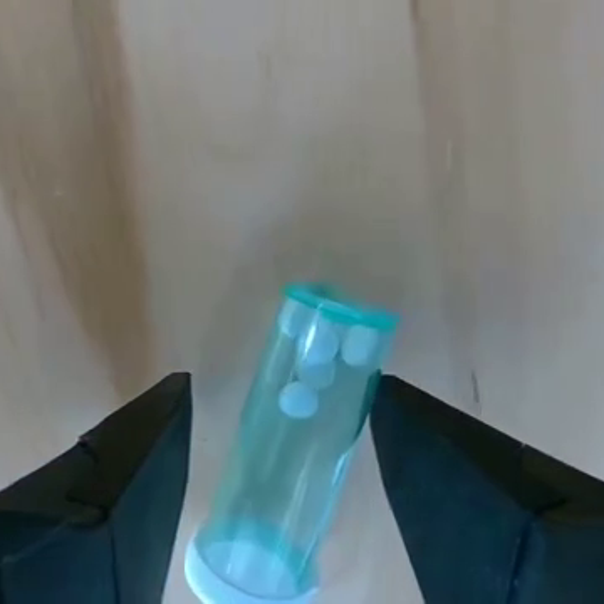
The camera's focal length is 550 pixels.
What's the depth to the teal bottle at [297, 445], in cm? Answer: 9.9 cm
